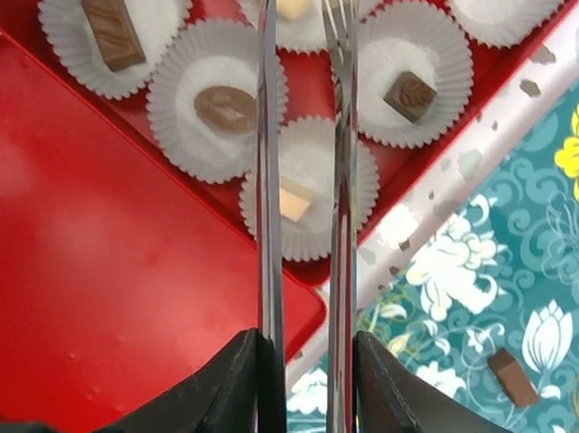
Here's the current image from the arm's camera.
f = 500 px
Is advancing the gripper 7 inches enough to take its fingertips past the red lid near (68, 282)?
Yes
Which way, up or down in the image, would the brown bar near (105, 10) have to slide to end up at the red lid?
Down
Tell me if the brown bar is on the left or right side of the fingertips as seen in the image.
Left
